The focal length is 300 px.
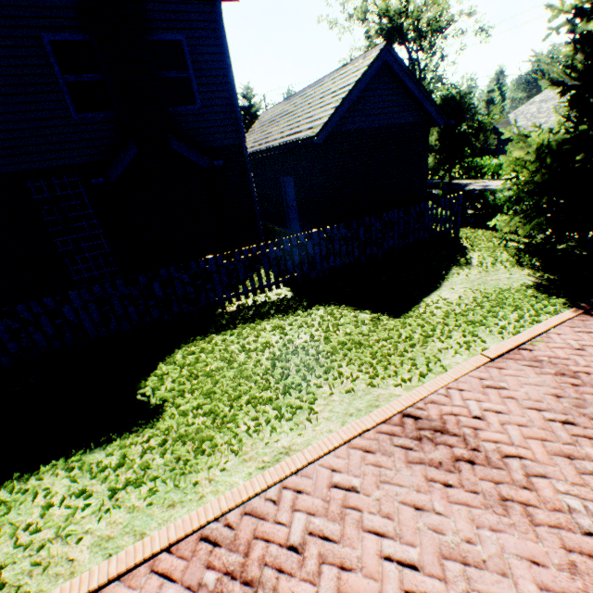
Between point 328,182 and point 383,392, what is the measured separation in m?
8.22

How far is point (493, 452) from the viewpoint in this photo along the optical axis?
3.28 m

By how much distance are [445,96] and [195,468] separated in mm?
21029

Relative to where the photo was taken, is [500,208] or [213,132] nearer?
[213,132]

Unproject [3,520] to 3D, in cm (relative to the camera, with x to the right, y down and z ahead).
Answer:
(-311, 237, 314)

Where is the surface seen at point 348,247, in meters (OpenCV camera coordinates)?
(1.43, -1.33, 8.11)

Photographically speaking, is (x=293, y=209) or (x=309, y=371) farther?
(x=293, y=209)

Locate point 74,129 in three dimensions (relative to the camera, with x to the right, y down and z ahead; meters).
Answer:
(-5.35, -4.03, 7.14)

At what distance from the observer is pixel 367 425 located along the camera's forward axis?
3.72 meters

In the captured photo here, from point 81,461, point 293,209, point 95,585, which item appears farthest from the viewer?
point 293,209

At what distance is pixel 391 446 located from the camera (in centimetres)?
348

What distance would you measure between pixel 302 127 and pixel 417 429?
10429 millimetres

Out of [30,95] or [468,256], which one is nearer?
[30,95]

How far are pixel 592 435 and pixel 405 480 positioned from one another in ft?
7.42

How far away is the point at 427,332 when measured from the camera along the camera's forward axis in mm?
5656

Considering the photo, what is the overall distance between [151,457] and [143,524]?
0.78 m

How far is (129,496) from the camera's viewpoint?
330 cm

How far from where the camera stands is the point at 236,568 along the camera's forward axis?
8.38 feet

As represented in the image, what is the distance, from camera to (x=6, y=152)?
22.2ft

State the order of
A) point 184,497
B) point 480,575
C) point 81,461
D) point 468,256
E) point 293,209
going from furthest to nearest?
point 293,209 > point 468,256 > point 81,461 > point 184,497 > point 480,575

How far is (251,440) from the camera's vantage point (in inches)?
148

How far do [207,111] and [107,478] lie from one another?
8.67m

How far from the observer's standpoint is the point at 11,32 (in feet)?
20.5
